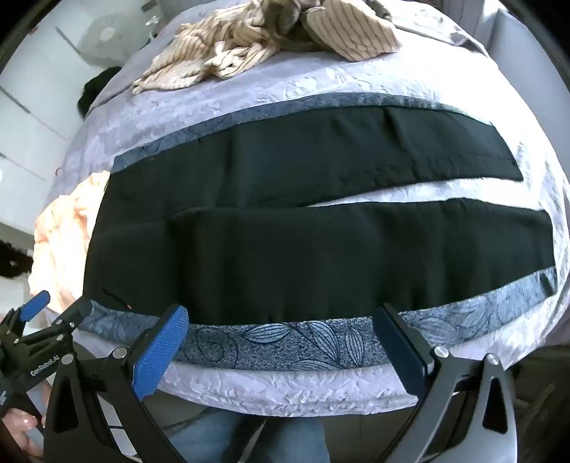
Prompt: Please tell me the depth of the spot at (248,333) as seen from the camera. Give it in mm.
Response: 216 mm

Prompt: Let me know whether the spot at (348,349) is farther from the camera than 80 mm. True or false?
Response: True

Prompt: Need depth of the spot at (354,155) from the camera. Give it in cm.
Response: 26.9 cm

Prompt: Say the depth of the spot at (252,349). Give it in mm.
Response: 215 mm

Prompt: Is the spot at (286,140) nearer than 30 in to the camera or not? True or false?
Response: True

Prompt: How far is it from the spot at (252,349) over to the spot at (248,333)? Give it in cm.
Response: 2.0 cm

